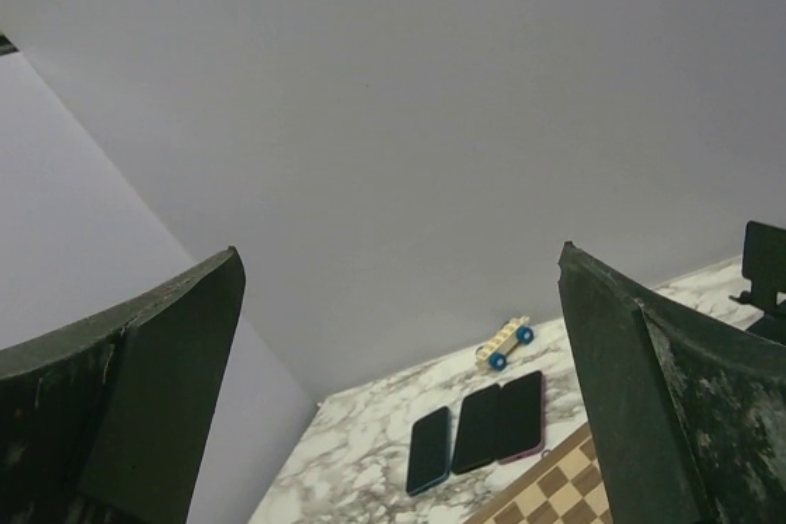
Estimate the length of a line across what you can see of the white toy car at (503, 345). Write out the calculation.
Physical span ≈ 10.9 cm
Edge pixels: (483, 366), (528, 320)
Span in pixels = sqrt((528 - 483)^2 + (366 - 320)^2) = 64 px
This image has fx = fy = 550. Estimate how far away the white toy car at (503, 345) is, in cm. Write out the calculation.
Distance from the camera = focal length * physical span / span in pixels = 550 * 10.9 / 64 = 93.7 cm
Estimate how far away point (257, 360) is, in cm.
116.8
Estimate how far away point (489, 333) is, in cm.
99.9
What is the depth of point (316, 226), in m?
1.019
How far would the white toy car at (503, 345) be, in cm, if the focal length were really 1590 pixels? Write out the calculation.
Distance from the camera = focal length * physical span / span in pixels = 1590 * 10.9 / 64 = 270.8 cm
